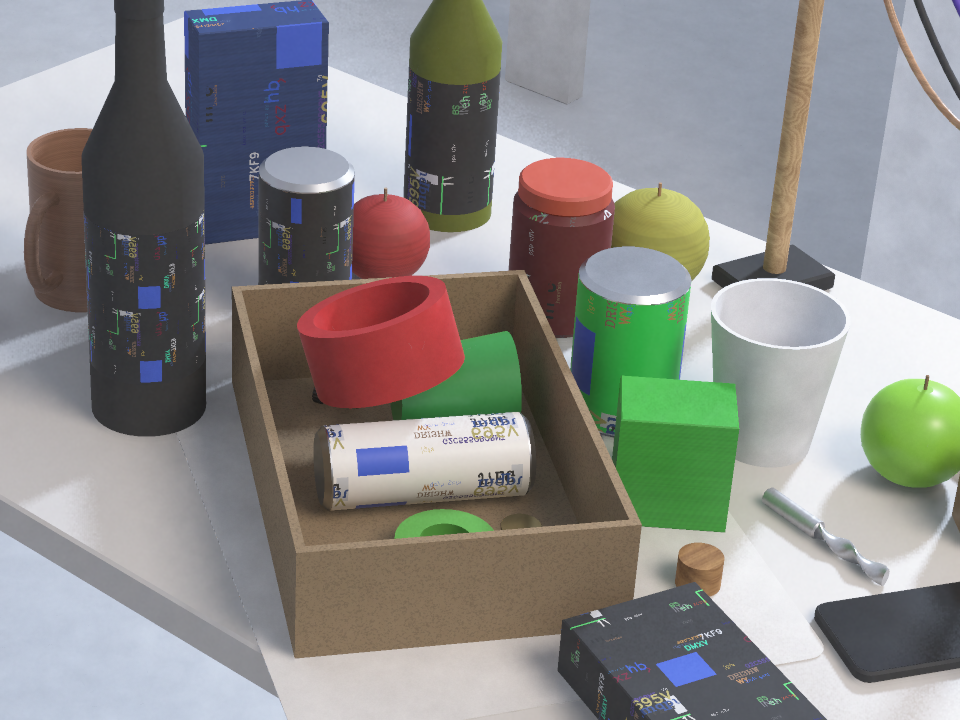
distance from camera to pixel (569, 224) ... 1.58 metres
d(the box seen at (677, 450), the bottle seen at (144, 241)) ... 0.35 metres
the bottle seen at (144, 241) distance to camera ... 1.42 metres
the box seen at (677, 450) distance from viewpoint ... 1.41 metres
pixel (557, 512) camera distance ... 1.44 metres
camera range to the jar seen at (560, 231) ... 1.58 metres
